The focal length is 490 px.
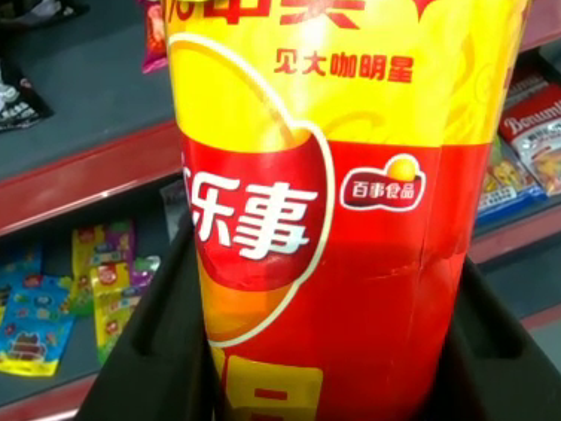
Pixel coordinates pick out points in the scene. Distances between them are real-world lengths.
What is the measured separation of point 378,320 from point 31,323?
78.0cm

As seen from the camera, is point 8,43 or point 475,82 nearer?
point 475,82

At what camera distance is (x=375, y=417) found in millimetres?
75

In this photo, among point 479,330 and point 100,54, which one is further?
point 100,54

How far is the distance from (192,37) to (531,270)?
107.5cm

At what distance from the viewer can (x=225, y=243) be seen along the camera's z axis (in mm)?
66

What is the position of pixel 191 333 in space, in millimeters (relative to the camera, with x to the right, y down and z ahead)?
(-14, 20, 78)

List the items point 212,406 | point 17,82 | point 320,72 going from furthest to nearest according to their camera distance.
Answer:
point 17,82 > point 212,406 > point 320,72

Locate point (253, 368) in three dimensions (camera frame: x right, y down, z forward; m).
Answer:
(-0.004, 0.024, 0.072)

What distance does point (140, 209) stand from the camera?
83.7 cm

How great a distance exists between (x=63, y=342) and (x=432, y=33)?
77.9cm

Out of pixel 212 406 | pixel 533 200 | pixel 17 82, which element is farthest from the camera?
pixel 533 200

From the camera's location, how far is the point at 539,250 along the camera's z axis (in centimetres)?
100.0

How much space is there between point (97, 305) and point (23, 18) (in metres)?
0.441

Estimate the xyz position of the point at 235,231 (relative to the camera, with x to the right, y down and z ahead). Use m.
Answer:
(-0.006, 0.003, 0.065)

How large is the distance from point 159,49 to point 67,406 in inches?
23.29

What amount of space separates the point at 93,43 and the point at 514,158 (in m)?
0.638

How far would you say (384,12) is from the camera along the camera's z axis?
0.175 ft

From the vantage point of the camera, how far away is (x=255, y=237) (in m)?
0.064

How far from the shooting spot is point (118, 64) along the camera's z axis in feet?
1.363

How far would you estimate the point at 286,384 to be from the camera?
7.2 cm

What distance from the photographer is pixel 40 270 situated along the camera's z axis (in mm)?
779

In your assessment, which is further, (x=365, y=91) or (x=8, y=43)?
(x=8, y=43)
